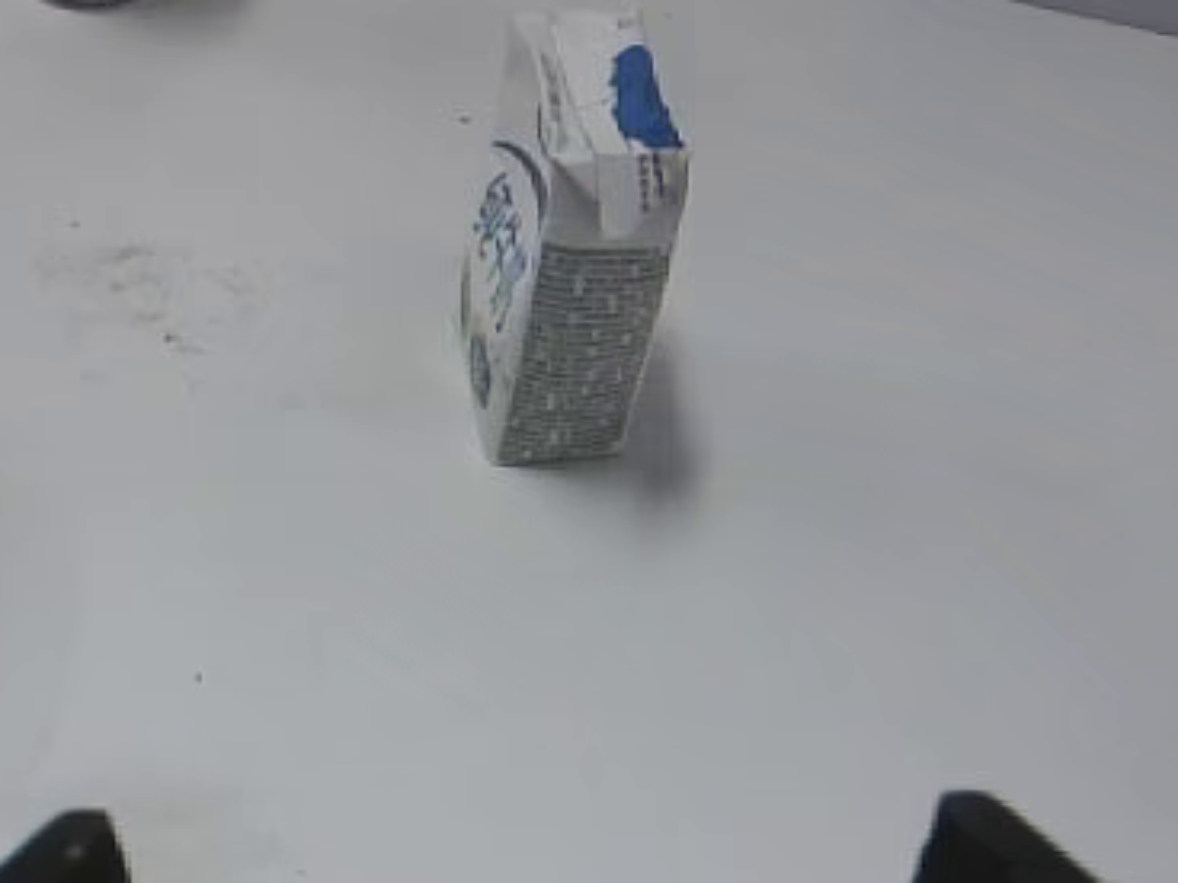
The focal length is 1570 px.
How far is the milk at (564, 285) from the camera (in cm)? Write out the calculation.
Actual span ≈ 12.2 cm
Edge pixels: (530, 464), (616, 15)
Span in pixels = √((616 − 530)² + (464 − 15)²) = 457 px
Distance = focal length × actual span ÷ span in pixels = 1570 × 12.2 ÷ 457 = 41.9 cm
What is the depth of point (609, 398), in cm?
43.4
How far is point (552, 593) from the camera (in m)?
0.426
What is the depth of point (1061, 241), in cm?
55.2
